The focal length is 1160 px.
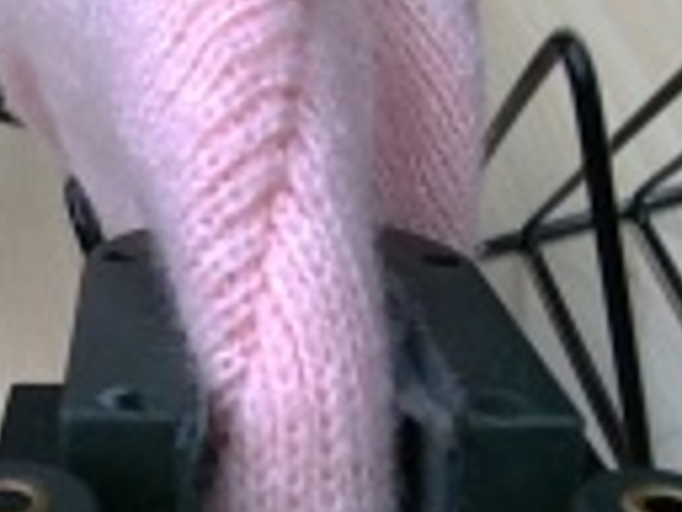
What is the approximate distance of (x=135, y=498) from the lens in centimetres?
7.5

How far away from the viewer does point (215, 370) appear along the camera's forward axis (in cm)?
8.2

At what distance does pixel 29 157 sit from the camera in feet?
1.269

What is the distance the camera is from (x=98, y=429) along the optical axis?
74 mm

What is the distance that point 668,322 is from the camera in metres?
0.330

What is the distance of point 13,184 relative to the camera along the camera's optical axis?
382mm

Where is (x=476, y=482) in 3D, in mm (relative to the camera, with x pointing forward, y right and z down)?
(77, 8, 15)

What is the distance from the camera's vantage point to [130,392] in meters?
0.077

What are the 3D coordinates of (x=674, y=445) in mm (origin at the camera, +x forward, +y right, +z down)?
(310, 82, 47)

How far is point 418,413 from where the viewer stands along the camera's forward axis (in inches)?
3.28

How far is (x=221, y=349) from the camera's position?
0.083m
